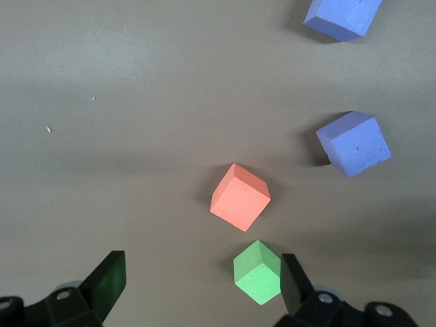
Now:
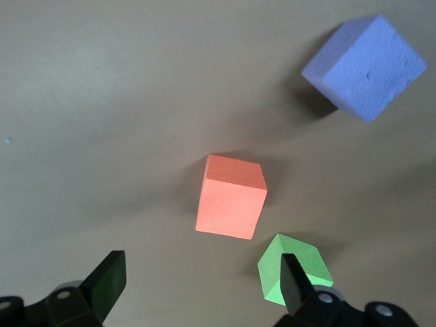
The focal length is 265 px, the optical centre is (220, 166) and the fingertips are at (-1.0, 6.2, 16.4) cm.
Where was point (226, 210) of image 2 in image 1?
[238, 203]
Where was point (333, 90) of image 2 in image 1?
[335, 149]
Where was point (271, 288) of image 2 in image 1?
[243, 276]
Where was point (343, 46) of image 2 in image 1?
[348, 125]
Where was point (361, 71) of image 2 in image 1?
[354, 144]
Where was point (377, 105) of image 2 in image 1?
[357, 168]
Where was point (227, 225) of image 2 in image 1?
[234, 215]
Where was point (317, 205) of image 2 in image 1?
[293, 227]
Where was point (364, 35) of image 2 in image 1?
[362, 123]
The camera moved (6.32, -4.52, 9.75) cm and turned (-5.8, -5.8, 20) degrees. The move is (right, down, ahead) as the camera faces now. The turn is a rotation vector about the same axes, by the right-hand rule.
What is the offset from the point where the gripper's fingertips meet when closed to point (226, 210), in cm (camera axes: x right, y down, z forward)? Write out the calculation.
In image 1: (238, 203)
Lens distortion: small
With the camera's turn undone = (238, 203) rotated by (5.8, 5.8, -20) degrees = (272, 164)
Shift in x = 272 - 226 = 46 px
Pixels from centre = 272 - 220 = 52 px
Depth = (focal length × move right - pixels from centre × move ahead) / shift = (265 × 6.32 - 52 × 9.75) / 46 = (1674.8 - 507) / 46 = 1167.8 / 46 = 25.4 cm
Right of the camera = (x - centre x) × depth / focal length = (226 - 220) × 25.4 / 265 = 0.6 cm
Down from the camera = (y - centre y) × depth / focal length = (210 - 166) × 25.4 / 265 = 4.2 cm
Offset = (right, down, depth) - fingertips = (0.6, 4.2, 25.4) - (-1.0, 6.2, 16.4) = (1.6, -2.0, 9.0) cm
If I closed now, would that point be between the fingertips? no
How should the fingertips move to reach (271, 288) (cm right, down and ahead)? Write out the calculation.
In image 1: (243, 276)
Lens distortion: small
With the camera's turn undone = (243, 276) rotated by (5.8, 5.8, -20) degrees = (300, 229)
Shift in y = 229 - 288 = -59 px
Pixels from centre = 229 - 166 = 63 px
Depth = (focal length × move down - pixels from centre × move ahead) / shift = (265 × (-4.52) - 63 × 9.75) / (-59) = (-1197.8 - 614.25) / (-59) = -1812.05 / (-59) = 30.7 cm
Right of the camera ≈ 6.0 cm
Down from the camera ≈ 14.3 cm
Offset = (right, down, depth) - fingertips = (6.0, 14.3, 30.7) - (-1.0, 6.2, 16.4) = (7.0, 8.1, 14.3) cm
If I closed now, would that point be between the fingertips? no
